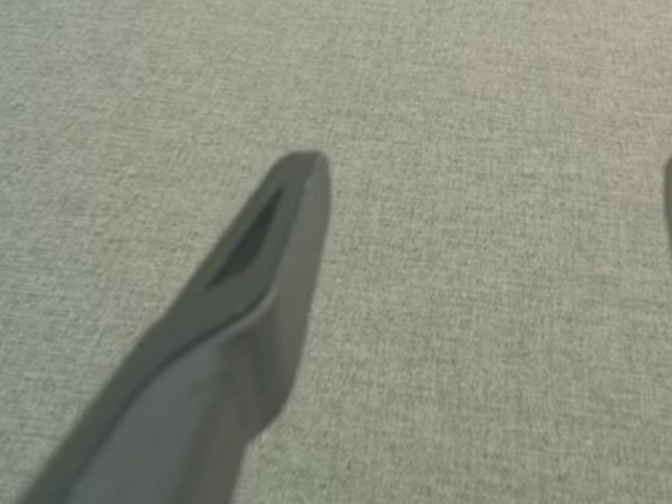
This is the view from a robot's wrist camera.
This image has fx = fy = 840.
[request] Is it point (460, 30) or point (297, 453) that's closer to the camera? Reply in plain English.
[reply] Between point (460, 30) and point (297, 453), the one closer to the camera is point (297, 453).
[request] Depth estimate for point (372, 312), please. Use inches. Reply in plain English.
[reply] The camera sees point (372, 312) at a depth of 8.4 inches.
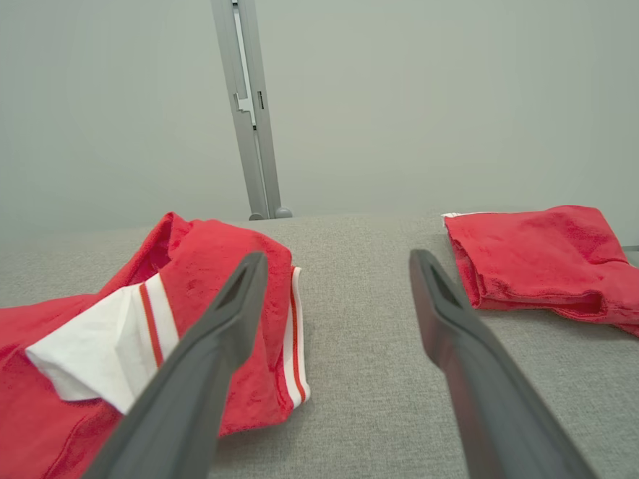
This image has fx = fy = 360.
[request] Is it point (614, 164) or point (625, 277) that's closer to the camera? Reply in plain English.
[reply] Between point (614, 164) and point (625, 277), the one closer to the camera is point (625, 277).
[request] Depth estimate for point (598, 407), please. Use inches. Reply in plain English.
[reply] The camera sees point (598, 407) at a depth of 8.7 inches.
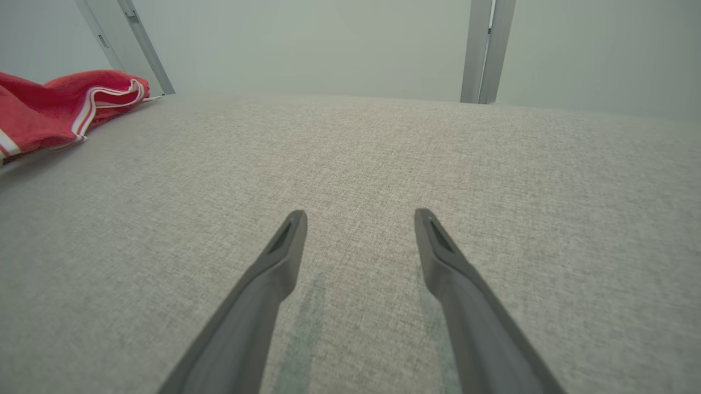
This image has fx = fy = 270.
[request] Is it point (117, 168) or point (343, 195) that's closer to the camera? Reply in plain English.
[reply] Between point (117, 168) and point (343, 195), the one closer to the camera is point (343, 195).
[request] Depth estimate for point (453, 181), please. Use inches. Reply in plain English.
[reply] The camera sees point (453, 181) at a depth of 6.6 inches.
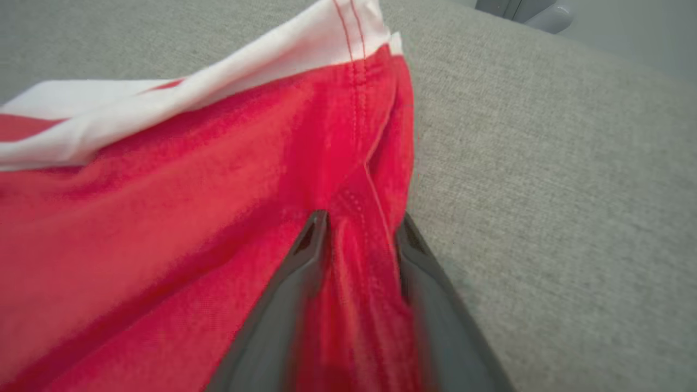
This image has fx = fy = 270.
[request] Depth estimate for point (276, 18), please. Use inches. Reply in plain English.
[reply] The camera sees point (276, 18) at a depth of 6.2 inches.
